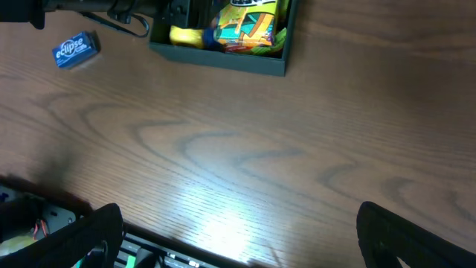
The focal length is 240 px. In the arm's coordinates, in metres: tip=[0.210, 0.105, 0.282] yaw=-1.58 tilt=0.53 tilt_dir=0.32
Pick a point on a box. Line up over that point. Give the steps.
Box: pixel (265, 65)
Where the gripper would land: (270, 167)
Error right in the image ≈ -0.006 m
Error up in the image ≈ 0.149 m
Image right, in the arm's axes = (cos(yaw), sin(yaw)) = (cos(-1.58), sin(-1.58)) = (-0.009, -1.000)
Image up, in the arm's axes = (-sin(yaw), cos(yaw)) = (1.000, -0.009)
Move = error right × image right + error up × image up = -0.006 × (-0.009, -1.000) + 0.149 × (1.000, -0.009) = (0.149, 0.005) m
New position = tip + move = (0.210, 0.105) + (0.149, 0.005) = (0.359, 0.110) m
Length of the move = √(0.149² + 0.005²) = 0.149 m
Lined up already (within 0.02 m)? 0.149 ≥ 0.02, so no
